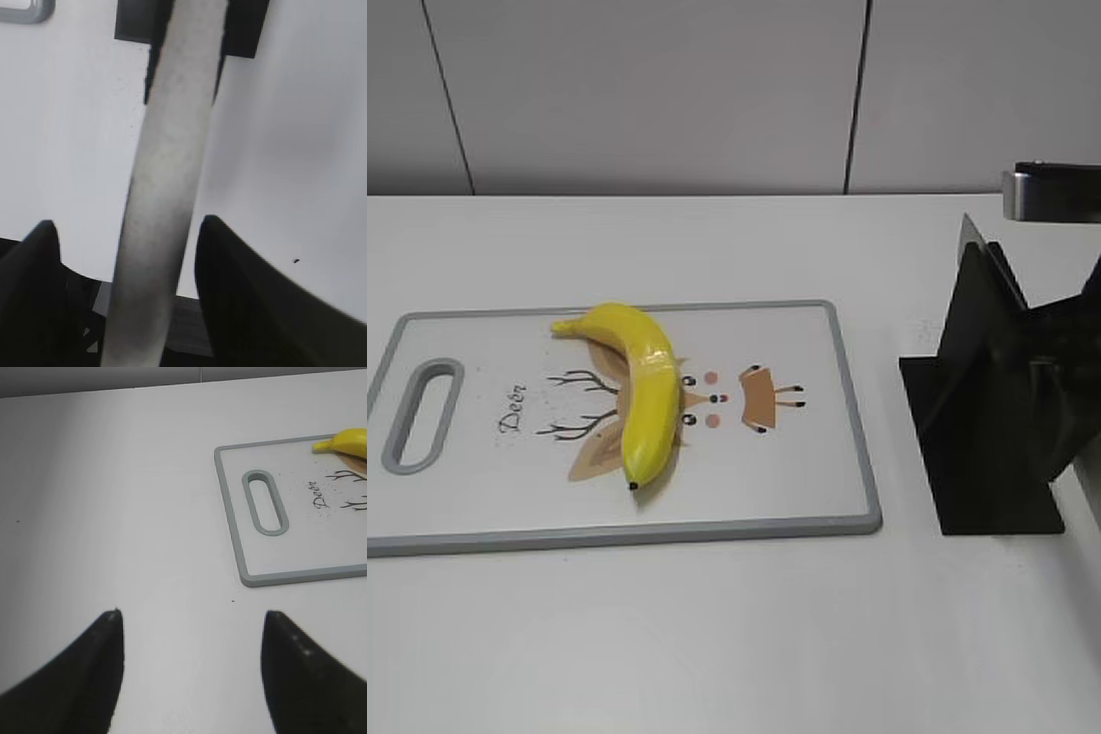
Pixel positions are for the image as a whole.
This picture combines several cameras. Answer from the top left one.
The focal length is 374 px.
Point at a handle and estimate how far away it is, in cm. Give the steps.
Pixel: (170, 176)
Endpoints: (131, 177), (197, 189)
Size in the image = sqrt((197 - 131)**2 + (189 - 177)**2) = 67 px
Physical size ~ 1.6 cm
Depth = focal length * physical size / size in the image = 374 * 1.6 / 67 = 8.9 cm
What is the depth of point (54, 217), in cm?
27.8
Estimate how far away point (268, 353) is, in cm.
6.5
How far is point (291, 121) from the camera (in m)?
0.221
